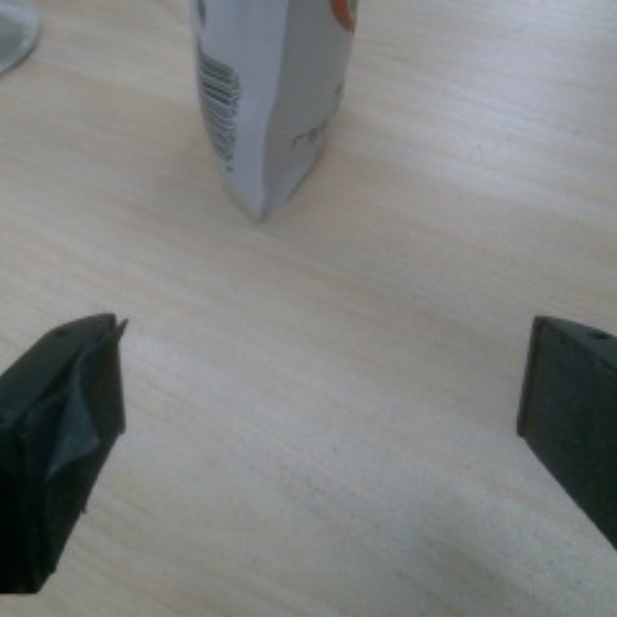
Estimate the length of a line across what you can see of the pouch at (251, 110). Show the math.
Real size ≈ 4.3 cm
Edge pixels: (201, 110), (335, 110)
Size in pixels = 335 − 201 = 134 px
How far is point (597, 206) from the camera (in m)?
0.18
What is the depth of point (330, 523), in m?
0.13
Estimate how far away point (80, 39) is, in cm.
26.7
